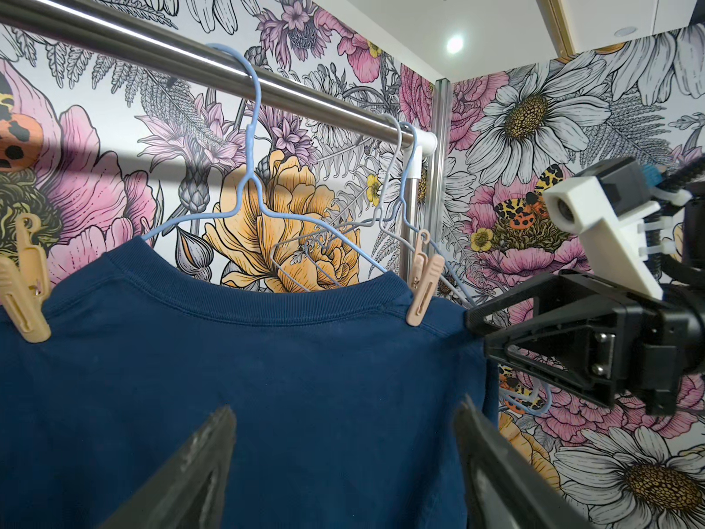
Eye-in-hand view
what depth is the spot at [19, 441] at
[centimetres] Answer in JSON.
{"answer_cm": 18.0}
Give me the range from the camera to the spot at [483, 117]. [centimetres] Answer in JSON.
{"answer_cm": 75.8}
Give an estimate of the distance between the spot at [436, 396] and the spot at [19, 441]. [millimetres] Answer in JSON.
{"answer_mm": 274}
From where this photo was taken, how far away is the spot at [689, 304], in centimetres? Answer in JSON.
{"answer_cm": 20.4}
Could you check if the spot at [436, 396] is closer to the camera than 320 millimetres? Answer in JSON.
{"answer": true}
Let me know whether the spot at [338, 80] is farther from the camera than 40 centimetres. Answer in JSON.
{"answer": true}
